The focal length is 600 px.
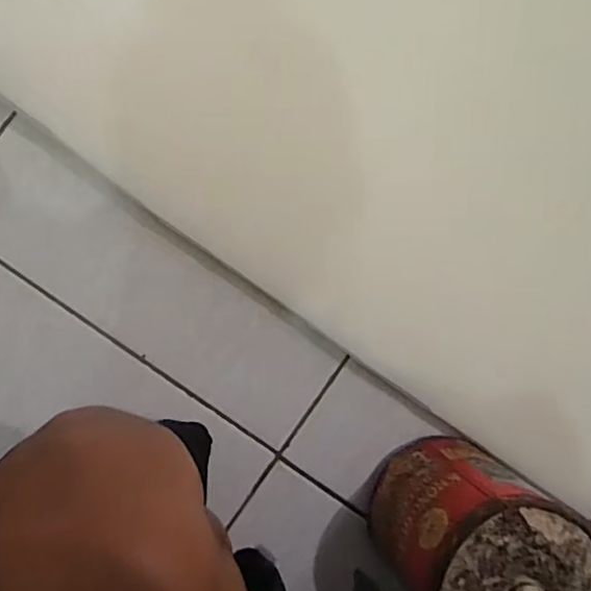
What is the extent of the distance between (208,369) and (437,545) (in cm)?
25.3

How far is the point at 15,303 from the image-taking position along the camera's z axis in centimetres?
54.7

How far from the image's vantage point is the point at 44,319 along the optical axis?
552 millimetres

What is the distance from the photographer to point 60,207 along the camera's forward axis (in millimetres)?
552

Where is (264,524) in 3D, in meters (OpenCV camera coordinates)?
(-0.033, 0.231, 0.610)

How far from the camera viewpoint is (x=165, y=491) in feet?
0.763

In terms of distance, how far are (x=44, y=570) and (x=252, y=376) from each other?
0.400 m

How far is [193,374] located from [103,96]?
0.271m

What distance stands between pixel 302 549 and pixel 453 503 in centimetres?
18.1

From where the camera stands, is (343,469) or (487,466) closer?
(487,466)

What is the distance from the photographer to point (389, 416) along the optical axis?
2.085 feet

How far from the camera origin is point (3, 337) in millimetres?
545

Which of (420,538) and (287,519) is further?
(287,519)

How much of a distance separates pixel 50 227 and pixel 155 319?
13.3cm

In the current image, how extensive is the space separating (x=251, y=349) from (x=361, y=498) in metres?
0.193

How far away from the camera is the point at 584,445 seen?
68.7 centimetres

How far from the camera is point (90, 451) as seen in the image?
0.236 m

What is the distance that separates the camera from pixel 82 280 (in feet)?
1.838

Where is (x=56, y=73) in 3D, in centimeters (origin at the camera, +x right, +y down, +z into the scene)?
(-20.4, -19.0, 49.2)

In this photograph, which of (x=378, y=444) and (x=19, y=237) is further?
(x=378, y=444)

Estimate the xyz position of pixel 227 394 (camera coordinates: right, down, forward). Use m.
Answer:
(-0.068, 0.098, 0.595)
